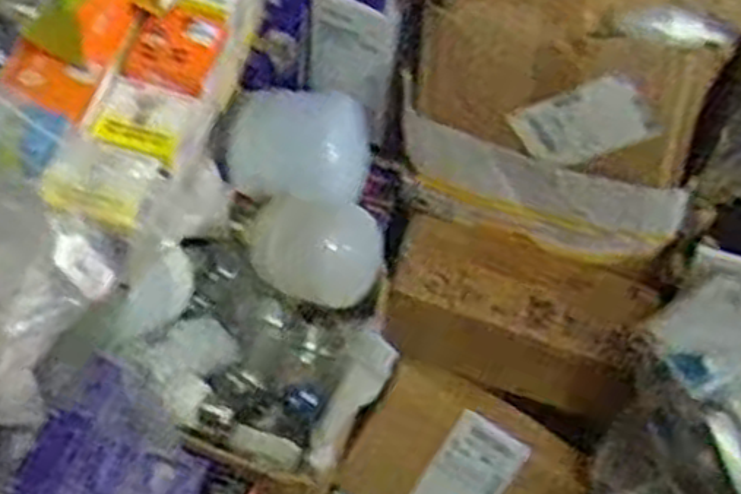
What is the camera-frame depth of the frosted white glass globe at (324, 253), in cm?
101.0
